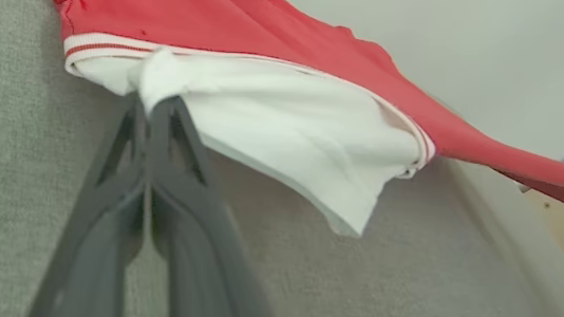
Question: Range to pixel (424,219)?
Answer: 38.0 centimetres

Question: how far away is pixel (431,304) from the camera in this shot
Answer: 31.9 centimetres

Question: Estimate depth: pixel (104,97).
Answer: 19.5 centimetres

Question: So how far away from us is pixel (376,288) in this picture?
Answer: 28.6 centimetres

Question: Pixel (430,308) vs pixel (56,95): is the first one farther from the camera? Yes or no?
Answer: yes

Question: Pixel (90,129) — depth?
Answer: 18.2 centimetres

